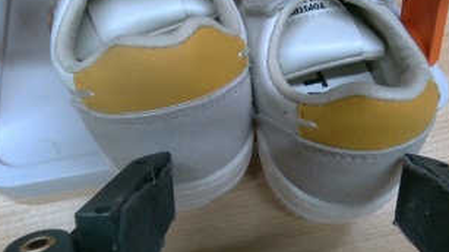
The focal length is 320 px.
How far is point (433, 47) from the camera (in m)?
0.180
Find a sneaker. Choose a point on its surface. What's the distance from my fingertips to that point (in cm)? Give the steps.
Where the fingertips would meet: at (281, 175), depth: about 11.4 cm
Sneaker: at (149, 54), depth: about 6.7 cm
Ahead = object depth - fingertip depth = 6.7 - 11.4 = -4.7 cm
Right of the fingertips: about -3.2 cm
Down from the fingertips: about -2.8 cm
Distance = sqrt(ahead^2 + right^2 + down^2) = sqrt((-4.7)^2 + (-3.2)^2 + (-2.8)^2) = 6.3 cm
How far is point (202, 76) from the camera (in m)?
0.075
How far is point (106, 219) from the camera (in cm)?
6.1
